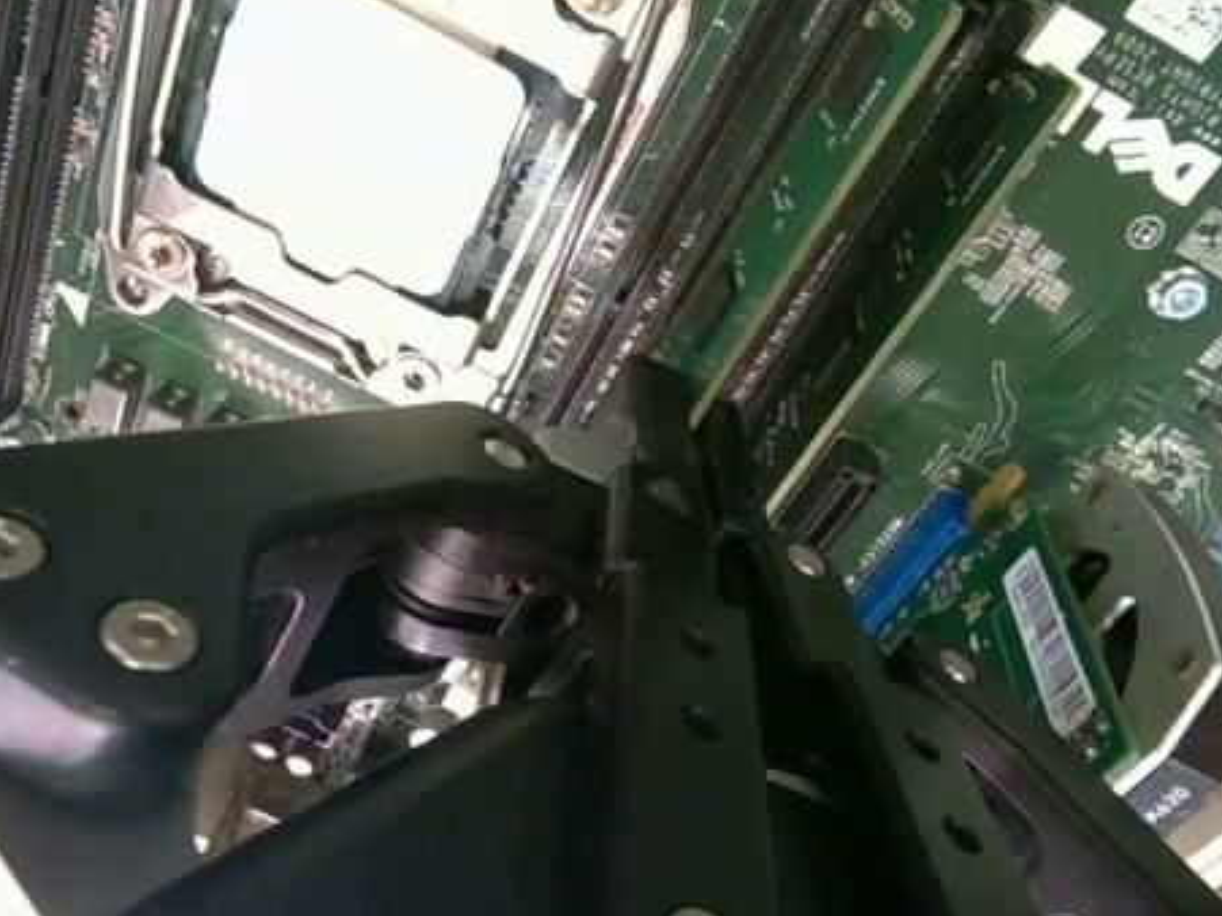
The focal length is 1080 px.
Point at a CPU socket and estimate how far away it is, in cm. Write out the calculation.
Position in the image: (367, 107)
Edge pixels: (129, 80), (634, 146)
Apparent size = sqrt((634 - 129)**2 + (146 - 80)**2) = 509 px
Physical size ~ 7.8 cm
Distance from the camera = focal length * physical size / apparent size = 1080 * 7.8 / 509 = 16.6 cm
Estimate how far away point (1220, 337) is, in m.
0.164
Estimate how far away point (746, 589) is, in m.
0.126
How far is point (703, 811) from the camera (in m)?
0.076
